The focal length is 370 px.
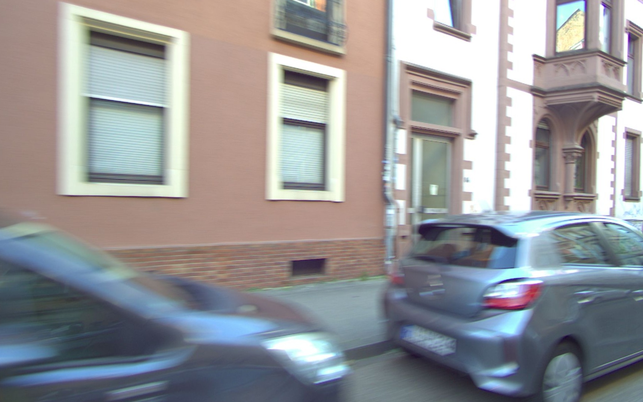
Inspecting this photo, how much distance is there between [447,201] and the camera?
826 centimetres

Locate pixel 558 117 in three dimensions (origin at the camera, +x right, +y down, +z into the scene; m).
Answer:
(6.44, -2.18, 9.80)

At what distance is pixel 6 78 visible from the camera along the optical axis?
4319 mm

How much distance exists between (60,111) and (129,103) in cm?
87

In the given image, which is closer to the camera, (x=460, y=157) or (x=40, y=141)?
(x=40, y=141)

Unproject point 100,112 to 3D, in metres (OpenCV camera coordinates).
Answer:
(-2.98, -1.15, 5.07)

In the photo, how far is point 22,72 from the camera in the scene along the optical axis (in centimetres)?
440

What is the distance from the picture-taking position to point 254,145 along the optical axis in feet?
19.1

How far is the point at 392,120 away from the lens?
7.12m

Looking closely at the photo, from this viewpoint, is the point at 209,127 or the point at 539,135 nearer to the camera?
the point at 209,127

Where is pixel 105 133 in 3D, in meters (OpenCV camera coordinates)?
(-2.92, -0.89, 5.09)

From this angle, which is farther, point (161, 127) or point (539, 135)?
point (539, 135)

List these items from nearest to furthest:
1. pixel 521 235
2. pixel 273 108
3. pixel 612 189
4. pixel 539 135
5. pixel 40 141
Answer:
pixel 521 235
pixel 40 141
pixel 273 108
pixel 539 135
pixel 612 189

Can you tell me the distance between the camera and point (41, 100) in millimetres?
4525

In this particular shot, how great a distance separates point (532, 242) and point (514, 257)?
0.24 metres

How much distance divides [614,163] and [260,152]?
1217cm

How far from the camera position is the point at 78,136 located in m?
4.81

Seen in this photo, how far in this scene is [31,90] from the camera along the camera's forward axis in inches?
176

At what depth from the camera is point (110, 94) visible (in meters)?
4.99

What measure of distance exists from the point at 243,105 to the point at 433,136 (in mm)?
4327

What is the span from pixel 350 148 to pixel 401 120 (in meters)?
1.36

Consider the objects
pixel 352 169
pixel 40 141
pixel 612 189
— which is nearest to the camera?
pixel 40 141

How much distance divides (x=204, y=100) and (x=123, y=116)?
1100mm
